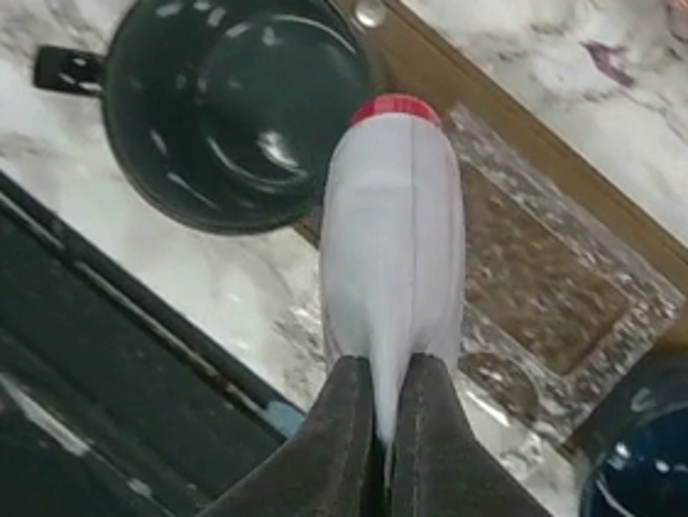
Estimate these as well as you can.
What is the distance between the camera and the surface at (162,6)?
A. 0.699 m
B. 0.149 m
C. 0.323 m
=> C.
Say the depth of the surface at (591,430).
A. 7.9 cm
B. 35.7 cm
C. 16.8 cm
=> B.
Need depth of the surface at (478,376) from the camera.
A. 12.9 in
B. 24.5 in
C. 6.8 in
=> A.
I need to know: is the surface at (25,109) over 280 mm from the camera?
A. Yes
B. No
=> A.
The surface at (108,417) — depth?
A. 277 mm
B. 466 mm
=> B.
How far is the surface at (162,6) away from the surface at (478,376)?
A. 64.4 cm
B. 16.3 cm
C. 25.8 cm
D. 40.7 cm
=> B.
